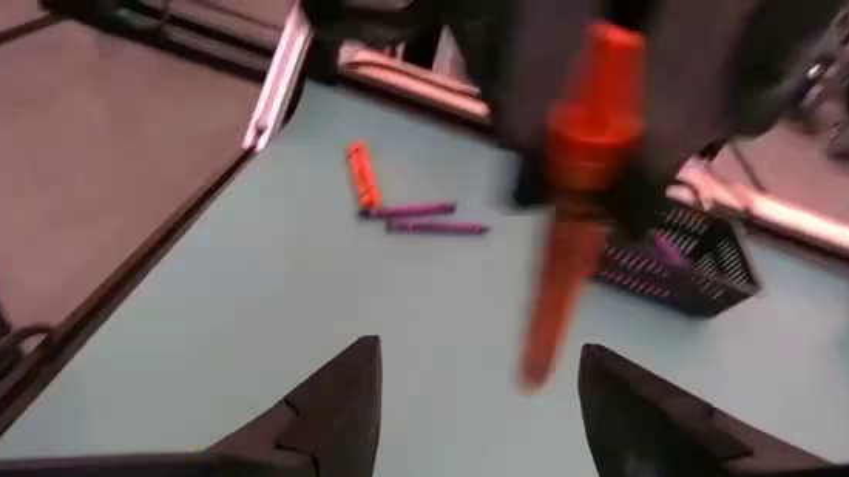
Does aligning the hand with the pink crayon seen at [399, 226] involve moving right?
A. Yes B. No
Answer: B
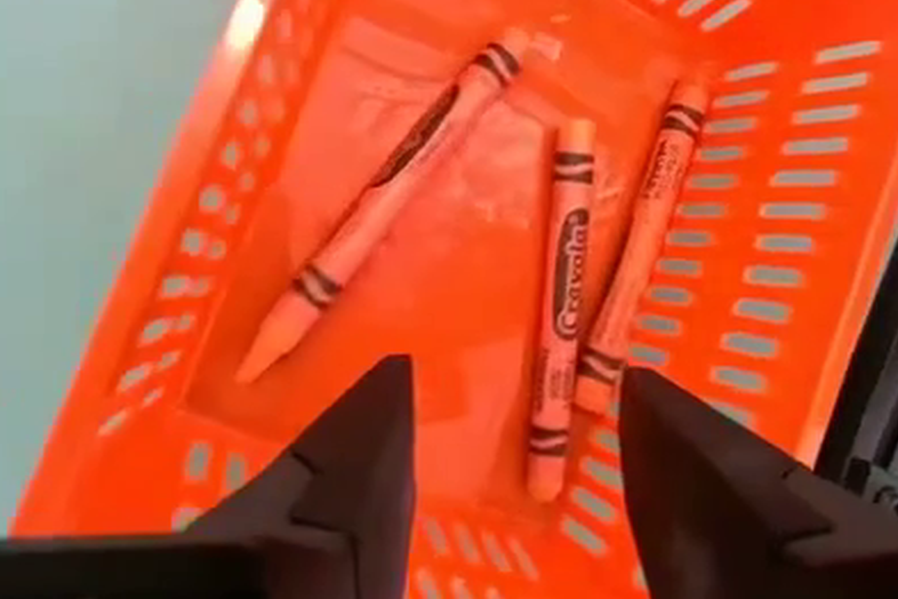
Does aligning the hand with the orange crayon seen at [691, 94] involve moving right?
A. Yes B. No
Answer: A
